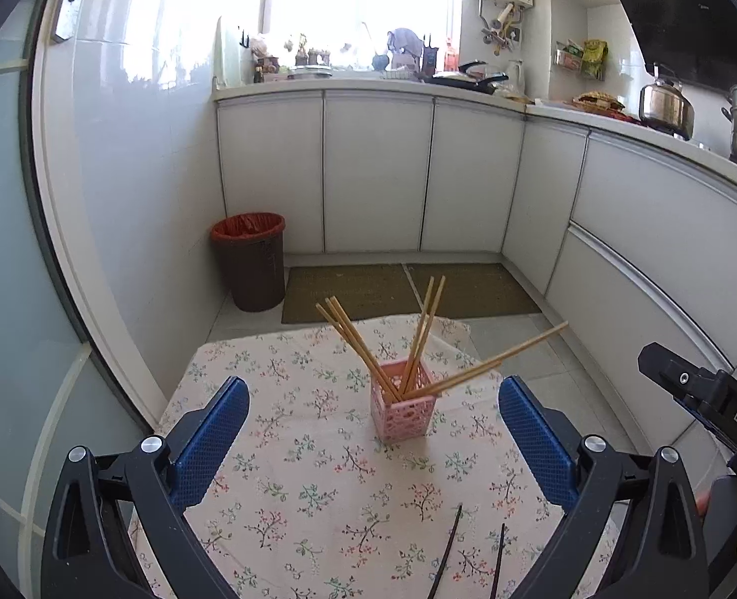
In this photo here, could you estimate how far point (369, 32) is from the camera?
3.970ft

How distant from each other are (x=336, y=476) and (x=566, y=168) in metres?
1.085

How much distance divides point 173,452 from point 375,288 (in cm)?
114.8

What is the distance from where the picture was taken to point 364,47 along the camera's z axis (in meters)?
1.251

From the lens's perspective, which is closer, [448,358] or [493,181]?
[448,358]

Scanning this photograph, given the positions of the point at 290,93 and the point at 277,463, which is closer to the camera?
the point at 277,463

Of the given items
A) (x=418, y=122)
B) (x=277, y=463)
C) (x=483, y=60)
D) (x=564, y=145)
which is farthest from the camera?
(x=483, y=60)

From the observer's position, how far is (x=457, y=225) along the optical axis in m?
1.255

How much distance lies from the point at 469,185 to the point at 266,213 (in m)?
0.803

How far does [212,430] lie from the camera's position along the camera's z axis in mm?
80

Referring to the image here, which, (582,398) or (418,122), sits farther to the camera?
(418,122)

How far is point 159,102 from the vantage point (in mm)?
509

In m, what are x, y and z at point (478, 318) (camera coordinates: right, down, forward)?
(0.402, 0.069, 1.077)

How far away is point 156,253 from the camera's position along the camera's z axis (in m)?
0.618

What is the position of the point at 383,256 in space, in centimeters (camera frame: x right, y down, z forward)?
(6.4, -18.5, 132.9)

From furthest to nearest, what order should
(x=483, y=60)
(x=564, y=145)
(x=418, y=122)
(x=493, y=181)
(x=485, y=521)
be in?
(x=483, y=60) → (x=493, y=181) → (x=418, y=122) → (x=564, y=145) → (x=485, y=521)

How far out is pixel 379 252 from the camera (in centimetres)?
131.4

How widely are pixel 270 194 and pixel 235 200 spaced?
0.144 metres

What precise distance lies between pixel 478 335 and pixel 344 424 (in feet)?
2.293

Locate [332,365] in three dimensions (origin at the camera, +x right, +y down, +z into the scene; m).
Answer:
(-0.062, 0.114, 0.523)

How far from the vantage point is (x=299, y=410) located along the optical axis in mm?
451

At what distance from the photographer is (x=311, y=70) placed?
119.9 centimetres

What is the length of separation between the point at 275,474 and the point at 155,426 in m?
0.235
